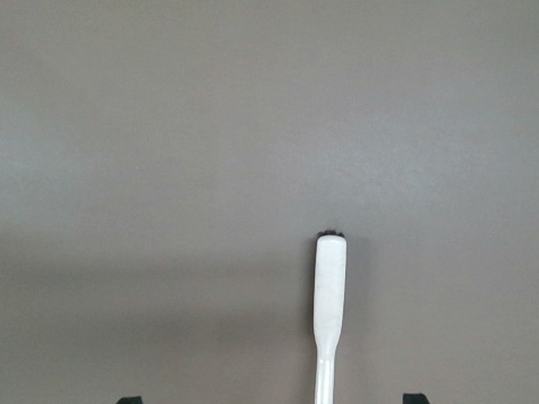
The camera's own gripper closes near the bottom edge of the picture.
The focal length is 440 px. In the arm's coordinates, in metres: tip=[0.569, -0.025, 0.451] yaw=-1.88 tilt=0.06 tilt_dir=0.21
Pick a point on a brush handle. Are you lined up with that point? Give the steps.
Brush handle: pixel (326, 364)
Spot straight below the gripper: (302, 265)
Error right in the image: about 0.032 m
Error up in the image: about -0.125 m
Image right, in the arm's axes = (cos(yaw), sin(yaw)) = (cos(-1.88), sin(-1.88)) = (-0.304, -0.953)
Image up, in the arm's axes = (-sin(yaw), cos(yaw)) = (0.953, -0.304)
Move = error right * image right + error up * image up = 0.032 * (-0.304, -0.953) + (-0.125) * (0.953, -0.304) = (-0.129, 0.008) m
Goal = tip + move = (0.569, -0.025) + (-0.129, 0.008) = (0.440, -0.017) m
Distance to move = sqrt((-0.129)^2 + 0.008^2) = 0.129 m
Lined up (within 0.02 m)? 0.129 >= 0.02, so no
